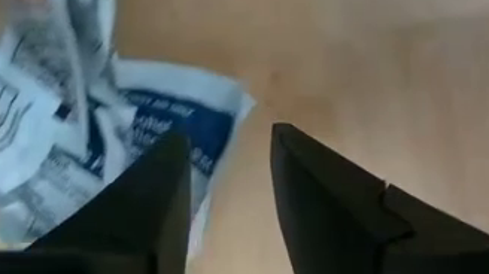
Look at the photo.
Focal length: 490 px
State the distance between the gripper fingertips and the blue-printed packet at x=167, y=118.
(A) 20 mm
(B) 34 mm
(A)
